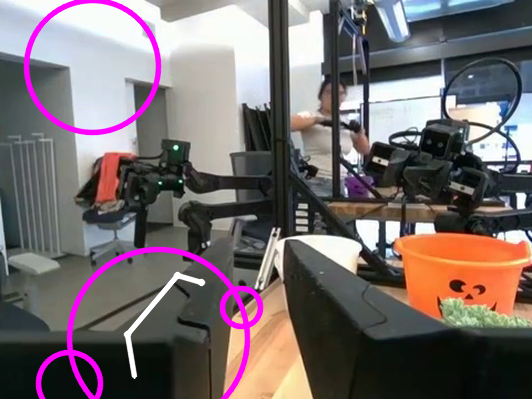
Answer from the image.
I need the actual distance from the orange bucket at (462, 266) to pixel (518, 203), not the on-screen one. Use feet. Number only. 1.3
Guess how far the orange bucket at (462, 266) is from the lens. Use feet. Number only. 1.5
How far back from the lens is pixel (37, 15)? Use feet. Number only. 11.7
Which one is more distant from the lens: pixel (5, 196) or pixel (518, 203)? pixel (5, 196)
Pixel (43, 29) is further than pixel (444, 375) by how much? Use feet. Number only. 11.8
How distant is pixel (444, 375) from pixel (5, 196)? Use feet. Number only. 17.9
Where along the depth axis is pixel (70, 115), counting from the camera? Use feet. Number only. 13.4
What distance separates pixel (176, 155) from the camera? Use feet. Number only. 2.9
